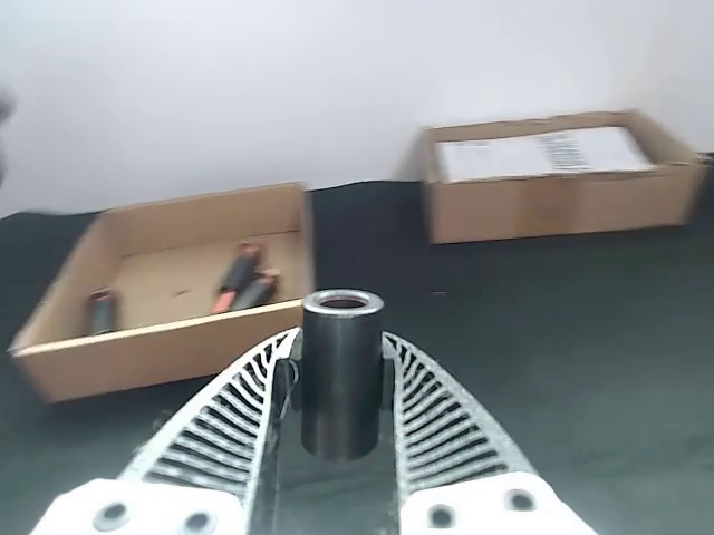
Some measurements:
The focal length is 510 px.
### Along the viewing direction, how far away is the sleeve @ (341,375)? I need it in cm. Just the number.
11.5

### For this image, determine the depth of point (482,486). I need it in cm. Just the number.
8.0

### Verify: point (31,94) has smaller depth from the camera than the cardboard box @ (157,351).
no

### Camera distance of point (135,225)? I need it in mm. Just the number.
399

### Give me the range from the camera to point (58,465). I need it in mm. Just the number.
260

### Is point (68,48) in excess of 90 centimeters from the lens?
no

